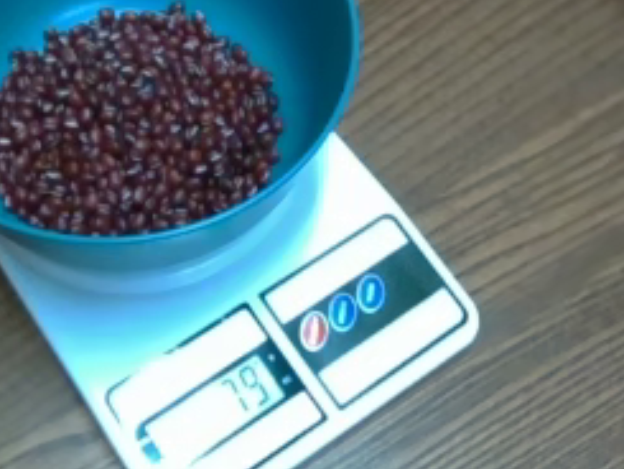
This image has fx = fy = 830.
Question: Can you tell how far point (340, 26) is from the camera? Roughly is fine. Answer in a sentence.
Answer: The distance from the camera to point (340, 26) is 31 centimetres.

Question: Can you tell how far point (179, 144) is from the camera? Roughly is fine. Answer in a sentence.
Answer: The distance from the camera to point (179, 144) is 33 centimetres.

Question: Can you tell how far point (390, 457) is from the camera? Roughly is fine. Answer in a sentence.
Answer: The distance from the camera to point (390, 457) is 33 centimetres.

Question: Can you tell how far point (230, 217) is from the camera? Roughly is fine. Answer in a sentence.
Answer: The distance from the camera to point (230, 217) is 27 centimetres.

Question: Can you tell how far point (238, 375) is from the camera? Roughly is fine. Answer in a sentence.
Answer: The distance from the camera to point (238, 375) is 32 centimetres.

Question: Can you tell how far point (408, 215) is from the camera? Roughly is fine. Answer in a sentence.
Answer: The distance from the camera to point (408, 215) is 38 centimetres.

